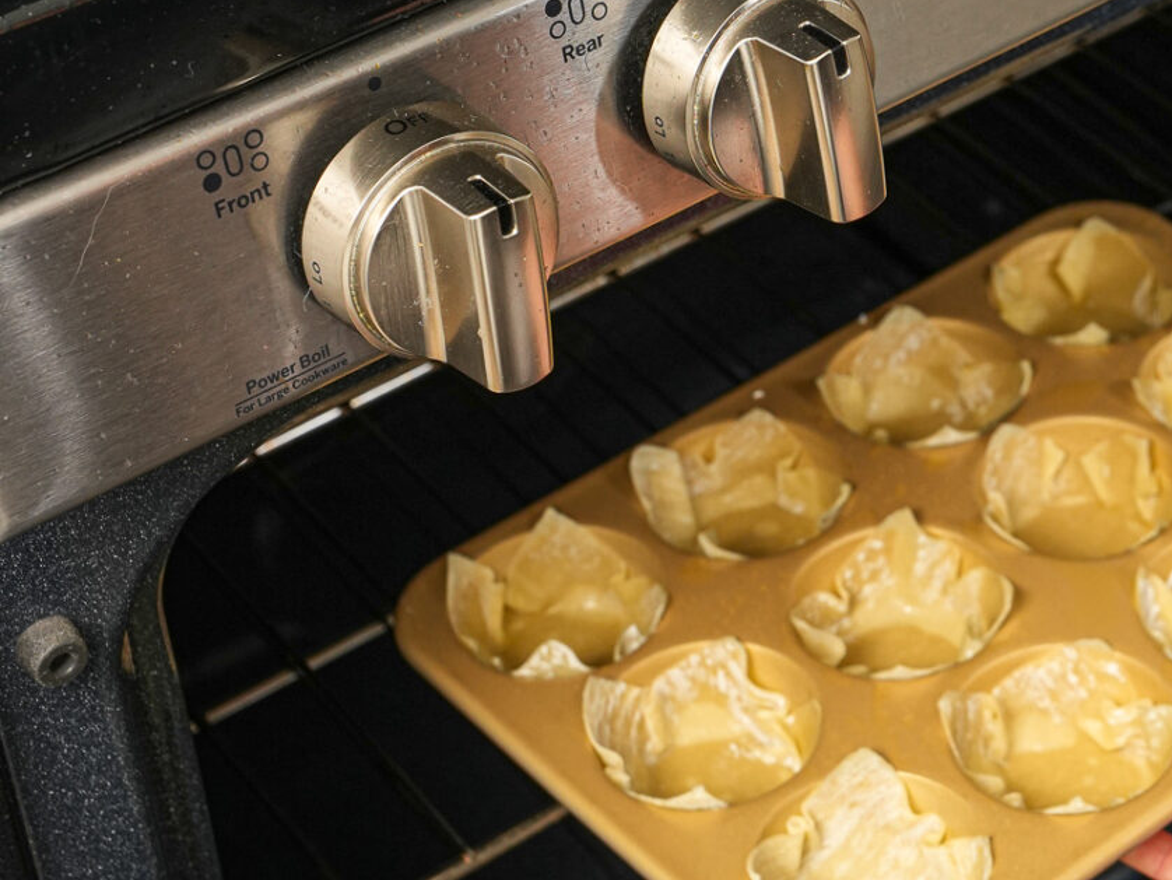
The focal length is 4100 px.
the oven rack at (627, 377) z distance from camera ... 1.50 m
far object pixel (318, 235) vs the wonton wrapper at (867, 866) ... The wonton wrapper at (867, 866)
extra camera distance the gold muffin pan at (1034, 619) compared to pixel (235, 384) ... 0.28 m
